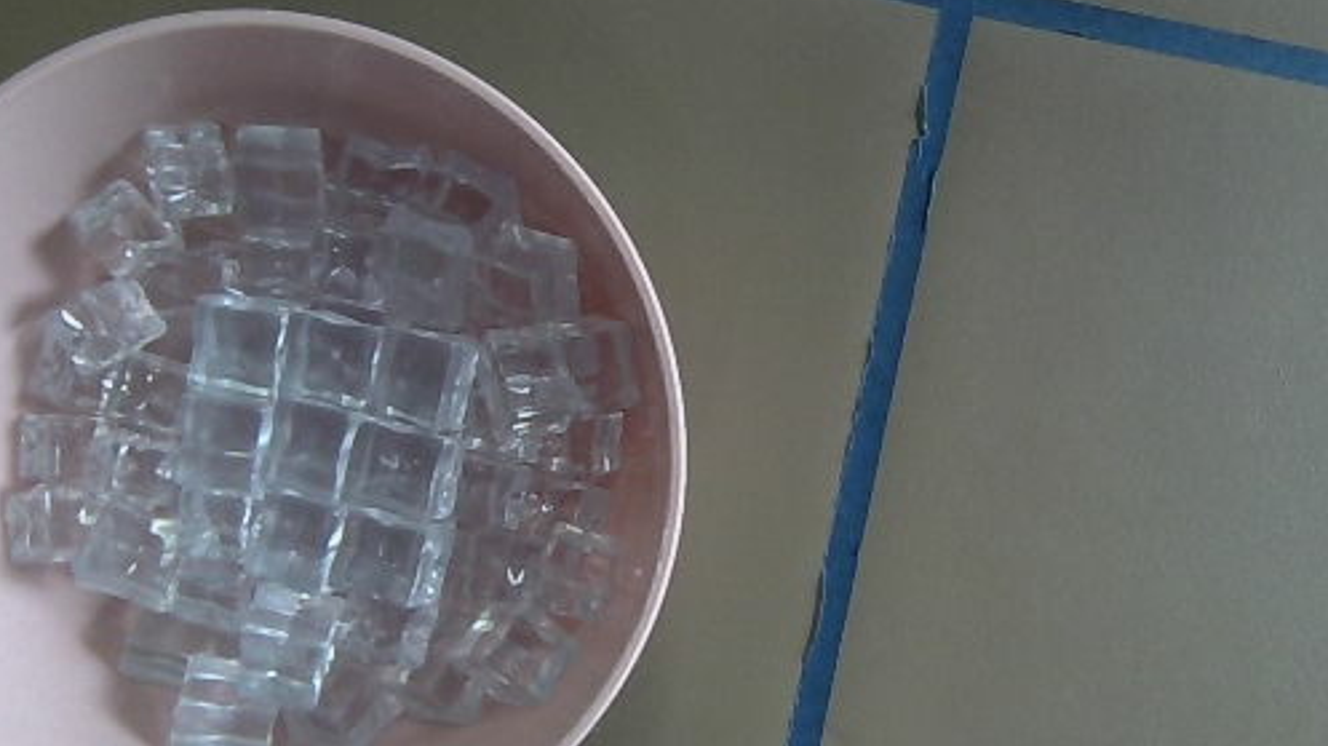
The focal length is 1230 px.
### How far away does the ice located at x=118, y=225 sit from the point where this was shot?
32.7 centimeters.

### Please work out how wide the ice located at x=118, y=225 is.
2.1 centimeters.

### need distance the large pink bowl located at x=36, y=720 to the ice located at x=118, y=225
12.9 centimeters.

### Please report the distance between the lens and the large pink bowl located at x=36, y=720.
31.3 centimeters.

